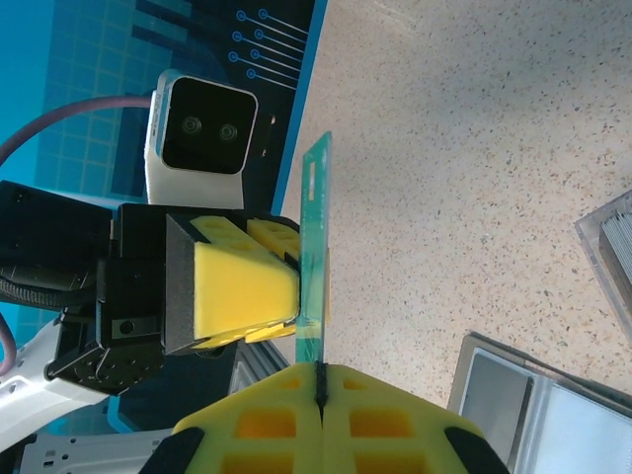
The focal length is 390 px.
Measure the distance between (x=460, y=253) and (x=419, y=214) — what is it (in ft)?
0.242

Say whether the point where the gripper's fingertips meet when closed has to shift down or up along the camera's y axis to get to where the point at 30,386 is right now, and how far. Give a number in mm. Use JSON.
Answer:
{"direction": "down", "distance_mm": 69}

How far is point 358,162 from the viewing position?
54.2 centimetres

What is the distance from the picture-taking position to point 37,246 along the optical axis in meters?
0.209

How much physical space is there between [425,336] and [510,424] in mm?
113

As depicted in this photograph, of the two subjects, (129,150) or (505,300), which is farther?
(129,150)

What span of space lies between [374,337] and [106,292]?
1.146ft

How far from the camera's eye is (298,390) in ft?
0.250

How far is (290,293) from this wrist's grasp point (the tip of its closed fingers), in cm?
4.0

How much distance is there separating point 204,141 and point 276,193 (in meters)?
0.626

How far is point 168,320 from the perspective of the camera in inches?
6.05

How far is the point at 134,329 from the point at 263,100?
0.671 meters

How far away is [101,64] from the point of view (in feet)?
2.088

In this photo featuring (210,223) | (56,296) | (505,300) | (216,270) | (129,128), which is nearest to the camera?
(216,270)

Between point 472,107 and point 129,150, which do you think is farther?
point 129,150

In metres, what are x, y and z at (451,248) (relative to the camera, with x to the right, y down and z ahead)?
(0.133, 0.007, 0.382)

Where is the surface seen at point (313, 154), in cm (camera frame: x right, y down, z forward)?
(-0.1, -2.1, 9.6)

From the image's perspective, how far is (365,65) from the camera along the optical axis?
1.838 ft

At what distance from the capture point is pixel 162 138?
0.578 ft

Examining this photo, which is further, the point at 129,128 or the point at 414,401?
the point at 129,128

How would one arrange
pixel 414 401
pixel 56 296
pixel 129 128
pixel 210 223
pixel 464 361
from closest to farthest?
pixel 414 401 → pixel 210 223 → pixel 56 296 → pixel 464 361 → pixel 129 128

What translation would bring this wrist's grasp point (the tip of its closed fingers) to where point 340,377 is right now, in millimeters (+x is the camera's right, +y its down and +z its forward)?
(3, -6, -12)

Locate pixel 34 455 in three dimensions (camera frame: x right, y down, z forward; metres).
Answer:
(-0.281, 0.213, 0.380)

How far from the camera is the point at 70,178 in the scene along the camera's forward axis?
654mm

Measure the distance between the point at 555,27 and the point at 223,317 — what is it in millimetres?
359

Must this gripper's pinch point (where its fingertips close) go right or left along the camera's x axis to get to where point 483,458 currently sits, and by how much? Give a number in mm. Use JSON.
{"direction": "right", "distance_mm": 22}

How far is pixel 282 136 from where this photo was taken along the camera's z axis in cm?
80.0
